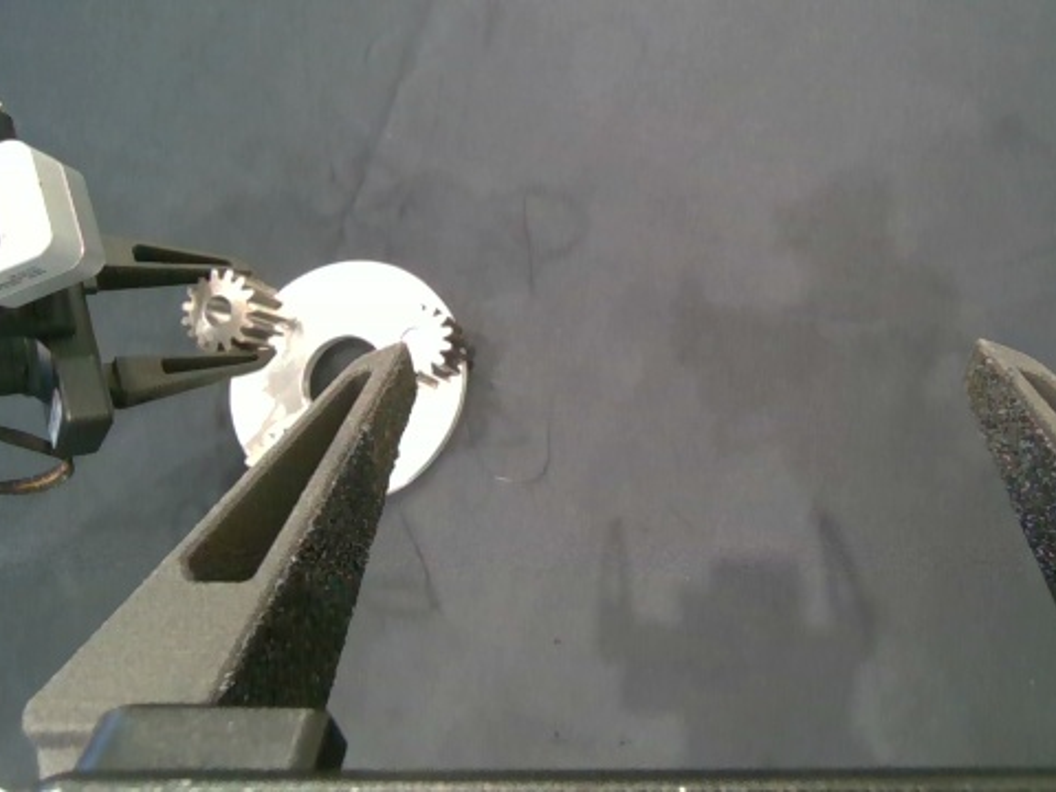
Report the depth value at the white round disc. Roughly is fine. 41 cm
